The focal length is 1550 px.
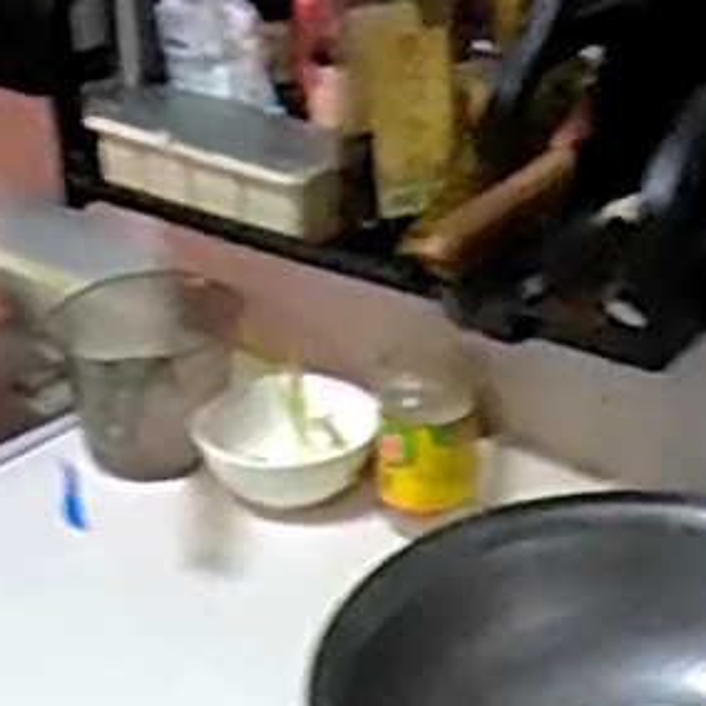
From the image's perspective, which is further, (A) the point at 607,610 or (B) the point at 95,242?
(B) the point at 95,242

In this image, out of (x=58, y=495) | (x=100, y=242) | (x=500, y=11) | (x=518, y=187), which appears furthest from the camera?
(x=100, y=242)

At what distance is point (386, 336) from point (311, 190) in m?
0.166

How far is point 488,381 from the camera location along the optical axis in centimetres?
108.8

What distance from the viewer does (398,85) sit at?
943 millimetres

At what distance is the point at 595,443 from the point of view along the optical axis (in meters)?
1.088

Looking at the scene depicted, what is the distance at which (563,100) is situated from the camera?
94.9cm

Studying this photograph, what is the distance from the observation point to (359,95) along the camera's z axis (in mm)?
972

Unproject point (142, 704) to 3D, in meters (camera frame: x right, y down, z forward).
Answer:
(-0.161, 0.270, 1.213)

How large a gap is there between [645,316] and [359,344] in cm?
33.0

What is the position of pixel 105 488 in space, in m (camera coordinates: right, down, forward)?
(-0.176, 0.097, 1.127)

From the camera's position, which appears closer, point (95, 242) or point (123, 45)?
point (123, 45)

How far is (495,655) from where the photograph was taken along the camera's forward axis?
844 millimetres

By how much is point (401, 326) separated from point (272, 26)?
0.786 feet

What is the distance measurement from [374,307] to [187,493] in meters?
0.192

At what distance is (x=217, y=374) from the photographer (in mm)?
1125

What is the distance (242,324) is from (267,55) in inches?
7.65

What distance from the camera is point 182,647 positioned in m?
1.189

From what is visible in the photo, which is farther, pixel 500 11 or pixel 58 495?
pixel 58 495

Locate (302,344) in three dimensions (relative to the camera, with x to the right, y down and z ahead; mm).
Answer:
(-37, -7, 1148)

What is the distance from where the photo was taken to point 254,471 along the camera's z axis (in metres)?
1.067

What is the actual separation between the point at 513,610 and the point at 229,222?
13.98 inches

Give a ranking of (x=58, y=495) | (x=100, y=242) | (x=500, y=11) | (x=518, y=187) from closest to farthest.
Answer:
1. (x=518, y=187)
2. (x=500, y=11)
3. (x=58, y=495)
4. (x=100, y=242)
